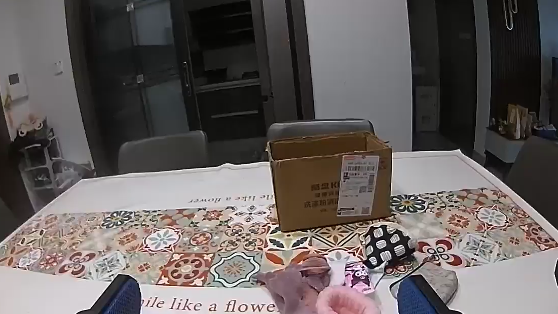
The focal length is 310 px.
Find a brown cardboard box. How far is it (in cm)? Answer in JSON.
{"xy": [304, 165], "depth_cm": 55.2}
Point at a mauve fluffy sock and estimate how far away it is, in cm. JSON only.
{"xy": [293, 286], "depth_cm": 41.1}
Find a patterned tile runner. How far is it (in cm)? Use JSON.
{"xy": [465, 227], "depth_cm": 53.2}
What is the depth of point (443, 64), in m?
3.058
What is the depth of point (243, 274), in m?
0.510
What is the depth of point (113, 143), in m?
2.037
